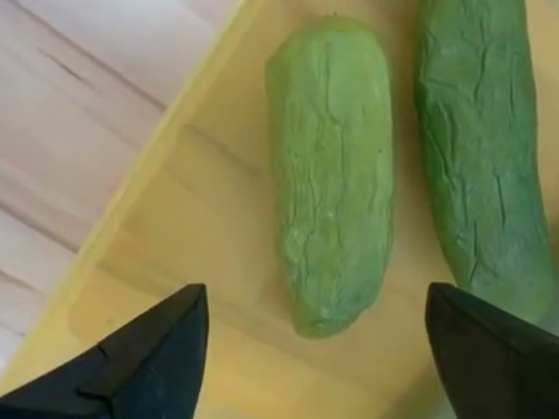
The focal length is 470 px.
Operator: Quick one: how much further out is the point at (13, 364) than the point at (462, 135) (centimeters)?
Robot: By about 3.4 cm.
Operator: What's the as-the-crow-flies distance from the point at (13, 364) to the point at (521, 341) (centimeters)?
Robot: Approximately 21.8 cm.
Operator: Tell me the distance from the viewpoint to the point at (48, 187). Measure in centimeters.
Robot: 19.2 cm.
